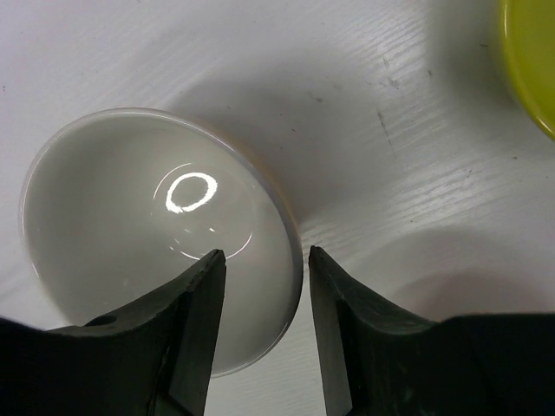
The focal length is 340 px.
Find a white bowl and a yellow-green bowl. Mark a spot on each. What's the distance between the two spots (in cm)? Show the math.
White bowl: at (133, 191), depth ≈ 15.4 cm
Yellow-green bowl: at (526, 21), depth ≈ 12.9 cm
Difference across the image ≈ 17.2 cm
Depth difference = 15.4 − 12.9 = 2.5 cm
Distance = √(difference across the image² + depth difference²) = √(17.2² + 2.5²) = 17.4 cm
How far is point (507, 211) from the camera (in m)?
0.160
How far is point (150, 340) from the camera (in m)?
0.062
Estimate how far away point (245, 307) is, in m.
0.155
